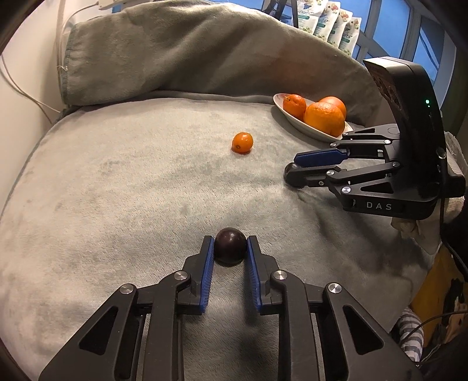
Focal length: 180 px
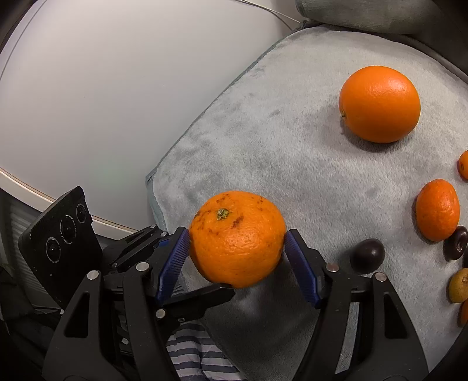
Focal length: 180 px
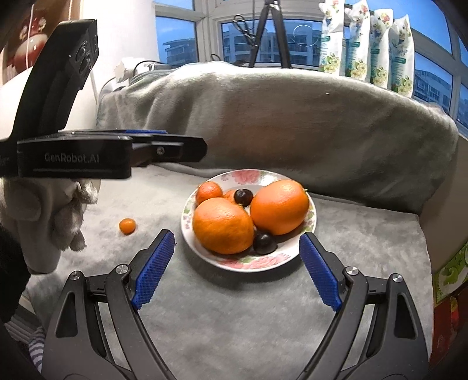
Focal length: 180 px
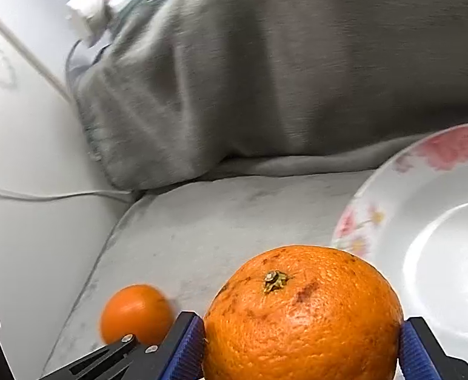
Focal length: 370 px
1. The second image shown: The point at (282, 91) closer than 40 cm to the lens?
yes
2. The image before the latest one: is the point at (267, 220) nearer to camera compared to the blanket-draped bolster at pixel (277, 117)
yes
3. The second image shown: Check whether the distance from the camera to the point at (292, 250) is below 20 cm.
yes
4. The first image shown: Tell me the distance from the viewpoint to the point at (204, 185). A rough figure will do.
about 16 cm
